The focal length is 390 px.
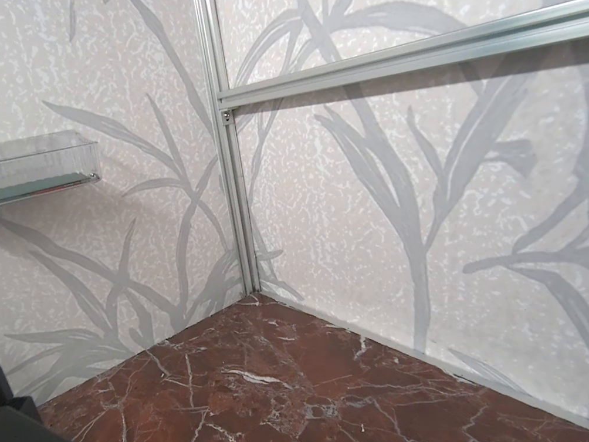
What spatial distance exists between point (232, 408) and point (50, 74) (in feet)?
1.895

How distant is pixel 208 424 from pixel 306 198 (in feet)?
1.337

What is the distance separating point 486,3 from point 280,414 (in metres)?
0.504

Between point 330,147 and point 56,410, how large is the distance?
602 mm

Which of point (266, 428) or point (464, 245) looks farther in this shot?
point (464, 245)

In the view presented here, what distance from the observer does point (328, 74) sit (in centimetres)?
61.5

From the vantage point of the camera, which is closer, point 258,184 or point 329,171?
point 329,171

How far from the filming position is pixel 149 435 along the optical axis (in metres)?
0.499

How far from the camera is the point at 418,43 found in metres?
0.523

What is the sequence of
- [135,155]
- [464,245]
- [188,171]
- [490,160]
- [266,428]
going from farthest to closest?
[188,171]
[135,155]
[464,245]
[490,160]
[266,428]

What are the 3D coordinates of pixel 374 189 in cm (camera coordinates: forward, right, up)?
(65.4, 11.2, 4.1)

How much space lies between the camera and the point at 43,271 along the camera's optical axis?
615 millimetres

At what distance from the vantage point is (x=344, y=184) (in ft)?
2.266

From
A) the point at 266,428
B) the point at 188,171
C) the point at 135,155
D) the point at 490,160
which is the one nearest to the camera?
the point at 266,428

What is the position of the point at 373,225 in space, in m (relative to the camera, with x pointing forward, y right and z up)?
(0.674, 0.115, -0.010)

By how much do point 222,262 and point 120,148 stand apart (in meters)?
0.326

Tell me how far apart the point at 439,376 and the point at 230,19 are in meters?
0.658

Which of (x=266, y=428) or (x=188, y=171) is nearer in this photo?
(x=266, y=428)

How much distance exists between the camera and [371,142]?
637 mm

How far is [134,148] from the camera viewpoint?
719mm

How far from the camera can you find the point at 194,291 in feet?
2.755

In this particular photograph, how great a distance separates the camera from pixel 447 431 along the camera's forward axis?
49.7cm

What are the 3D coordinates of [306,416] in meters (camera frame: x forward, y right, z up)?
(0.525, 0.013, -0.244)
